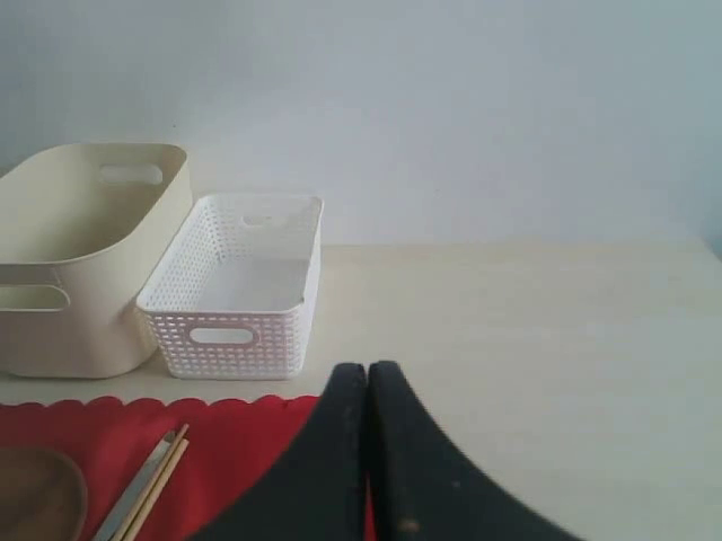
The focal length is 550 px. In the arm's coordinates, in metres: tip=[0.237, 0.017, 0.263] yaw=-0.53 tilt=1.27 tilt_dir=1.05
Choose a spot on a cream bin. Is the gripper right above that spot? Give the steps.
Cream bin: pixel (79, 259)
Where the gripper would land: below the image
Offset right in the image ~ -0.223 m
Offset up in the image ~ 0.273 m
Image right, in the arm's axes = (cos(yaw), sin(yaw)) = (cos(-0.53), sin(-0.53)) = (0.863, -0.506)
Image up, in the arm's axes = (-sin(yaw), cos(yaw)) = (0.506, 0.863)
Move = offset right * image right + offset up * image up = -0.223 * (0.863, -0.506) + 0.273 * (0.506, 0.863) = (-0.054, 0.348) m
Target = tip + move = (0.237, 0.017) + (-0.054, 0.348) = (0.183, 0.365) m
Length of the move = sqrt((-0.054)**2 + 0.348**2) = 0.352 m
Lined up (within 0.02 m)? 0.352 >= 0.02, so no
